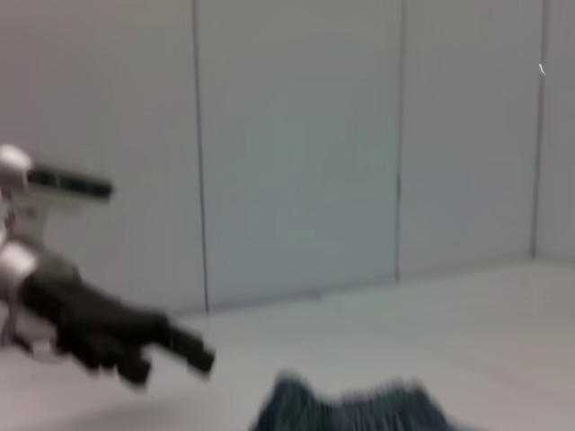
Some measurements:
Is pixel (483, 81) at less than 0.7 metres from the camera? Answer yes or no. No.
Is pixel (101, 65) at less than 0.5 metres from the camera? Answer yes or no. No.
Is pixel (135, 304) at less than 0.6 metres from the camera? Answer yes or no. No.
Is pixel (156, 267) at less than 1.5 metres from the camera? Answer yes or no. Yes.
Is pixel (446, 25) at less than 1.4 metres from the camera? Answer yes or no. Yes.
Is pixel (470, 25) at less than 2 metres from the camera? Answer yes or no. Yes.
